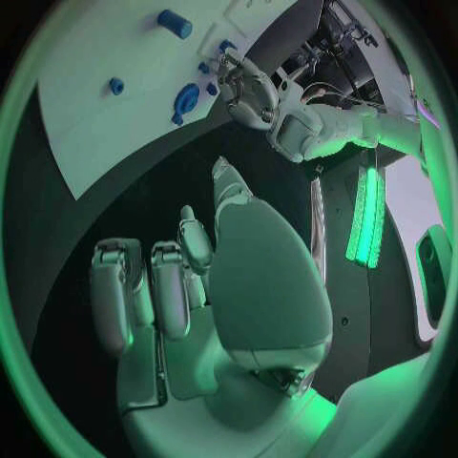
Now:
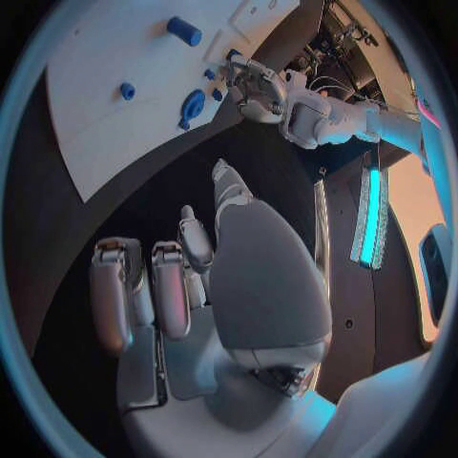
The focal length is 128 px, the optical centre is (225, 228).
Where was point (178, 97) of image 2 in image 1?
[171, 91]
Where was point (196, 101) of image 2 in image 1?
[189, 96]
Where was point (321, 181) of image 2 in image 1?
[317, 179]
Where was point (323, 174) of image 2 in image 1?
[320, 171]
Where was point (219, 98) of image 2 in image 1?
[214, 93]
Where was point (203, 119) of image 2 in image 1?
[197, 115]
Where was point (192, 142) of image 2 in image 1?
[186, 138]
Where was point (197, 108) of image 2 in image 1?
[191, 103]
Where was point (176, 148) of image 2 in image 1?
[170, 144]
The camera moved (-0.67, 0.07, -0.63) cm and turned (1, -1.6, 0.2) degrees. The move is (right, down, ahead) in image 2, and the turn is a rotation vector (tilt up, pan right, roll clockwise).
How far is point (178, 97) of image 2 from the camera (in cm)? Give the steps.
In image 1: (171, 91)
Lens distortion: too large to triangulate
Depth by eye ≈ 17.5 cm
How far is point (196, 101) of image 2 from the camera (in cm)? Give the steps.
In image 1: (189, 96)
Lens distortion: too large to triangulate
Depth by eye ≈ 20.6 cm
